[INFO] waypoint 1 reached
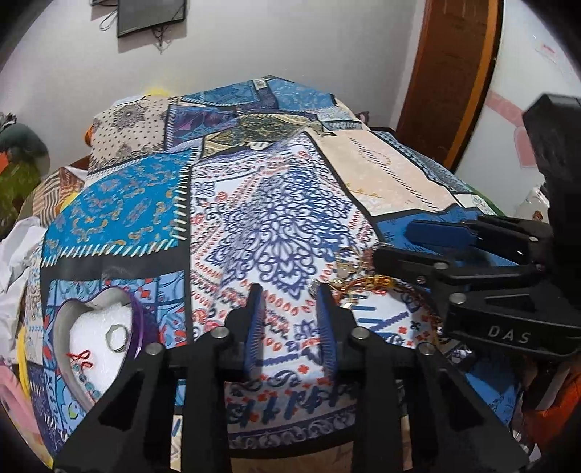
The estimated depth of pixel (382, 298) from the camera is 124 millimetres.
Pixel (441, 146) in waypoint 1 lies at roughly 1426 millimetres from the camera.
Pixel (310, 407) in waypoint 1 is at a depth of 77 millimetres.
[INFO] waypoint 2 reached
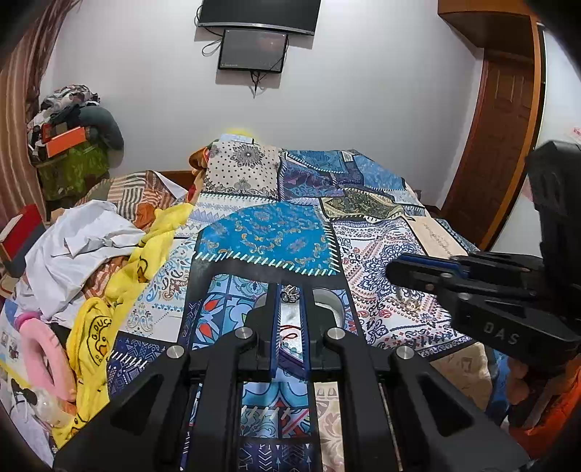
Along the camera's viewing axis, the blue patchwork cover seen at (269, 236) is 365 millimetres out.
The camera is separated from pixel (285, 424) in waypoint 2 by 144 millimetres.
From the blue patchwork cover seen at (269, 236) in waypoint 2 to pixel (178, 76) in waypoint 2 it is 1383 millimetres.
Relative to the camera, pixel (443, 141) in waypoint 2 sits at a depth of 1637 millimetres.
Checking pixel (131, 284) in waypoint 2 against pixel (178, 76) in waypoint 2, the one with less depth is pixel (131, 284) in waypoint 2.
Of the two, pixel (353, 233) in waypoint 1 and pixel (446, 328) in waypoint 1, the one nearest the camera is pixel (446, 328) in waypoint 1.
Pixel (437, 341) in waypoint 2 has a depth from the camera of 180 millimetres.
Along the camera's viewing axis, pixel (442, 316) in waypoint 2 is 218 millimetres out.
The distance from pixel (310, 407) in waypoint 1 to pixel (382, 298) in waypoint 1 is 76 millimetres.
